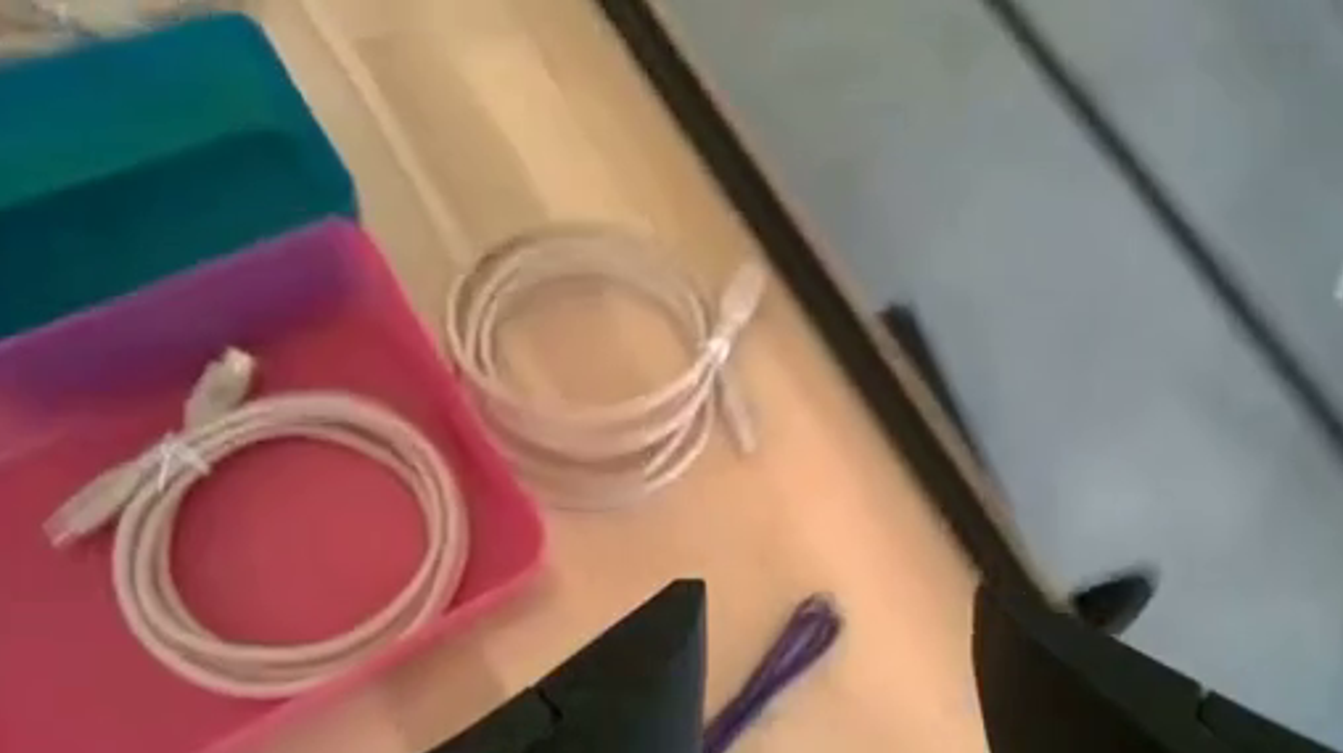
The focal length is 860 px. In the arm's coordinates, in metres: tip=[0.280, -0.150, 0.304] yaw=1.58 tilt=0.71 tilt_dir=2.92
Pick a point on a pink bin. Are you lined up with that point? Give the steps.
Pink bin: at (59, 712)
Spot straight below the gripper: (657, 726)
Error right in the picture ≈ -0.252 m
Error up in the picture ≈ 0.001 m
Picture right, in the arm's axes = (cos(yaw), sin(yaw)) = (cos(1.58), sin(1.58)) = (-0.009, 1.000)
Picture up, in the arm's axes = (-sin(yaw), cos(yaw)) = (-1.000, -0.009)
Move = error right × picture right + error up × picture up = -0.252 × (-0.009, 1.000) + 0.001 × (-1.000, -0.009) = (0.001, -0.252) m
Target = tip + move = (0.280, -0.150) + (0.001, -0.252) = (0.281, -0.402) m
Length of the move = √(0.001² + (-0.252)²) = 0.252 m
Lined up (within 0.02 m)? 0.252 ≥ 0.02, so no
